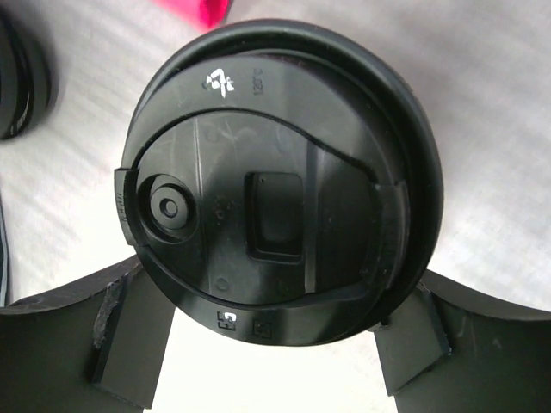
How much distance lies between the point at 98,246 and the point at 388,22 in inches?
9.04

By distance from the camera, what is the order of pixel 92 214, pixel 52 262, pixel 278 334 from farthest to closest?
pixel 52 262 > pixel 92 214 > pixel 278 334

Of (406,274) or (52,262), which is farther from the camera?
(52,262)

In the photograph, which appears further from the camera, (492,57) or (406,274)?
(492,57)

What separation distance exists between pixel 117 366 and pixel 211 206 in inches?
1.99

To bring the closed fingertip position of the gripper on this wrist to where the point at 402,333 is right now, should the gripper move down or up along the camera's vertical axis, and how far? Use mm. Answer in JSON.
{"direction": "down", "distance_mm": 20}

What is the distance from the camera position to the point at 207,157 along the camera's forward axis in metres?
0.079

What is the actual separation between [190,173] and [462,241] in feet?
0.461

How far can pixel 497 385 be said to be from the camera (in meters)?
0.061

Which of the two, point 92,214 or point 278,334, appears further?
point 92,214

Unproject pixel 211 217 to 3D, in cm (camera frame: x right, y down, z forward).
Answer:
(-1.6, 0.3, 8.3)

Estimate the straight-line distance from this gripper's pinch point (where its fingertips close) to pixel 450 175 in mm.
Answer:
91

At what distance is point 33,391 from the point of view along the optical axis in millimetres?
63

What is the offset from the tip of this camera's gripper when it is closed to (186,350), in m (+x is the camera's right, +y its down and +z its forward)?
(-0.063, 0.086, 0.093)

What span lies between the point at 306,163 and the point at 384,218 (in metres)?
0.020

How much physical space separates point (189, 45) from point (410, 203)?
0.064m

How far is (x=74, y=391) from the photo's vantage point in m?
0.074

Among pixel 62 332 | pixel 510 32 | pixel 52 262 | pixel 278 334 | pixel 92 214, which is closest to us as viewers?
pixel 62 332

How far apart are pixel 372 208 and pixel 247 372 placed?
20.1cm

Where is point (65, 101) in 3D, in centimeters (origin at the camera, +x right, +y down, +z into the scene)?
(-13.7, -6.8, 21.6)

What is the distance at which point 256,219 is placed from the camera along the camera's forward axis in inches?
3.18

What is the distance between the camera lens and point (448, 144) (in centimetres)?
15.4

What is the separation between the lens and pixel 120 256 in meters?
0.238

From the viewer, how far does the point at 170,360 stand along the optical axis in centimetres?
25.0

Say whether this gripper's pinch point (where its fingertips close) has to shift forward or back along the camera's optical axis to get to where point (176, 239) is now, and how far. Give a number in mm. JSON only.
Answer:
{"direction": "back", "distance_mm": 58}

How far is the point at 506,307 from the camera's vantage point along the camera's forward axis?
2.97 inches

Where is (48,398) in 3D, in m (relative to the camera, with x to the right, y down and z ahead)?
(-0.046, 0.039, 0.068)
